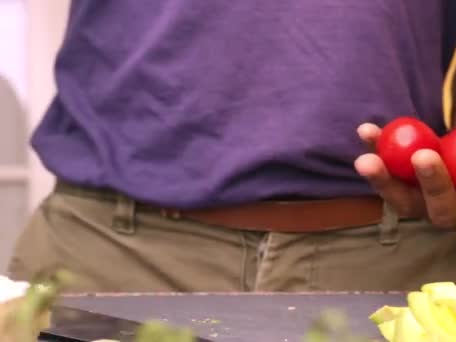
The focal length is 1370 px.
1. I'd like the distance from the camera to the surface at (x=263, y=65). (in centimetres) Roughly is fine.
About 119 centimetres from the camera.
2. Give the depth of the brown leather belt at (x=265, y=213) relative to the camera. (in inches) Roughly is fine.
Looks like 46 inches.
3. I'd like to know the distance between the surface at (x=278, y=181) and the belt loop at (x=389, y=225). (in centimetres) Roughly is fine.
~11 centimetres
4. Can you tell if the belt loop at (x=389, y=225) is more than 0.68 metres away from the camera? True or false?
True.
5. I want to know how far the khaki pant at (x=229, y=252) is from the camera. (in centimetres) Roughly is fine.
It's roughly 120 centimetres from the lens.
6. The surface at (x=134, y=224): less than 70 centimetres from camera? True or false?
False.
